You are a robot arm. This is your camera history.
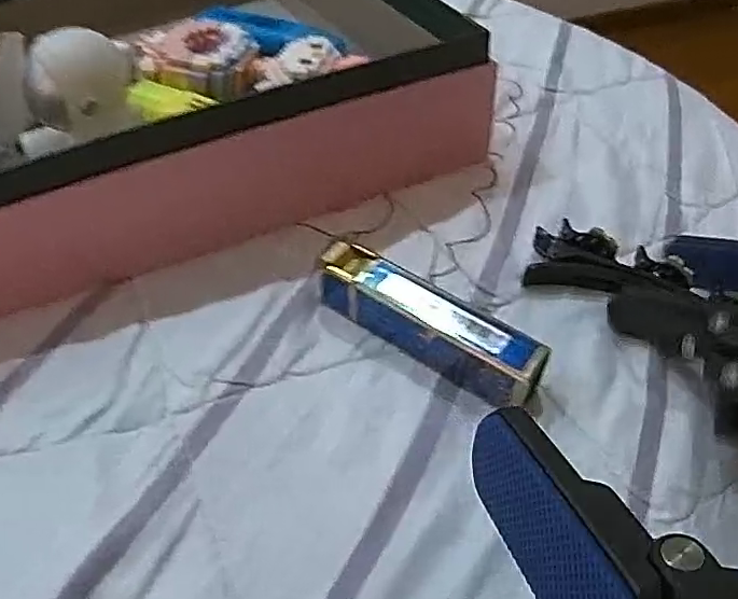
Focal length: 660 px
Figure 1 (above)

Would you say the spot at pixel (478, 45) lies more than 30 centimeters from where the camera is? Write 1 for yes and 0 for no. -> 0
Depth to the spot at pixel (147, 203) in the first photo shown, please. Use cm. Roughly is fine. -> Approx. 22 centimeters
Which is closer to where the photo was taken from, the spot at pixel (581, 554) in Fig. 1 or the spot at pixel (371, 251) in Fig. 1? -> The spot at pixel (581, 554) in Fig. 1
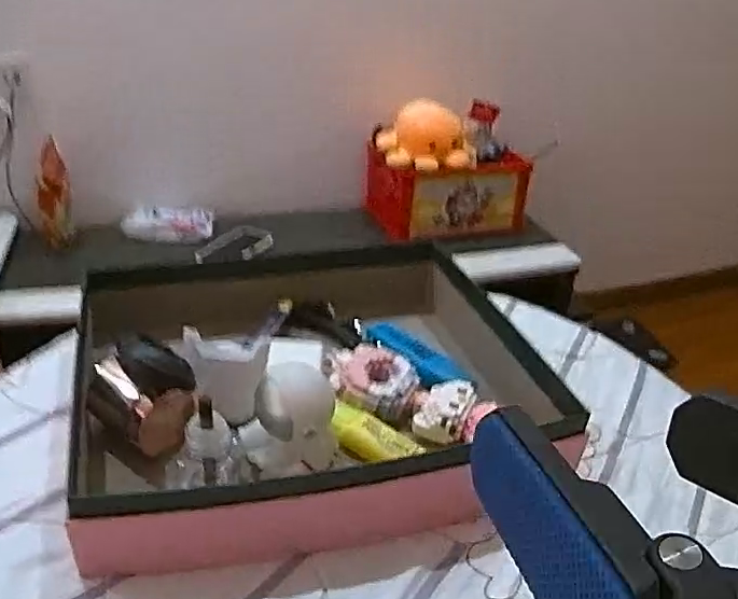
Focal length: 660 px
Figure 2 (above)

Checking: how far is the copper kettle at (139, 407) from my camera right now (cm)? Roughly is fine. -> Approx. 36 centimeters
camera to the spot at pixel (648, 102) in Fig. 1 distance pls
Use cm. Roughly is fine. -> Approx. 31 centimeters
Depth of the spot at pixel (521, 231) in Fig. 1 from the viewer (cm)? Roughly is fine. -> Approx. 25 centimeters
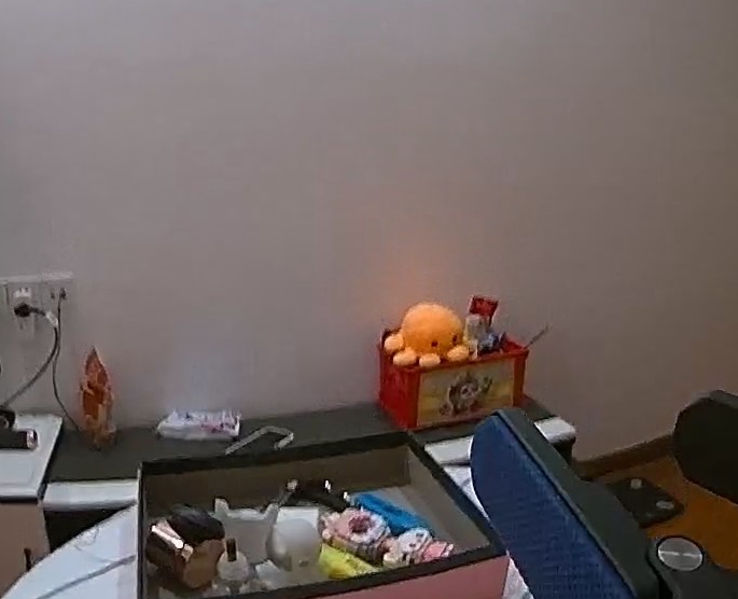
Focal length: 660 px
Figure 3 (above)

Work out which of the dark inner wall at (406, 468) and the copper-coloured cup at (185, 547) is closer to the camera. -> The copper-coloured cup
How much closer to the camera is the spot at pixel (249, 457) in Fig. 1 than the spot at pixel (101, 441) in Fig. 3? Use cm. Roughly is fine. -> 125 centimeters
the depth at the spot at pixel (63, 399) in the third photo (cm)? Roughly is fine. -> Approx. 148 centimeters
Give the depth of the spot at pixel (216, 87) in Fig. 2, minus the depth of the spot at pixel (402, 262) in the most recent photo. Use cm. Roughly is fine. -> -36 centimeters
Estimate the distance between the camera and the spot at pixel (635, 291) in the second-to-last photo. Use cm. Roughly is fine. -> Approx. 205 centimeters
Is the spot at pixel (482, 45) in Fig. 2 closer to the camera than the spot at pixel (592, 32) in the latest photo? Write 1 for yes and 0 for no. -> 1
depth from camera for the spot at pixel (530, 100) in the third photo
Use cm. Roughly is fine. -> Approx. 172 centimeters
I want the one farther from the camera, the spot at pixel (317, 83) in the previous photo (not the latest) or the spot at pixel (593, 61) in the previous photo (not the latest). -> The spot at pixel (593, 61) in the previous photo (not the latest)
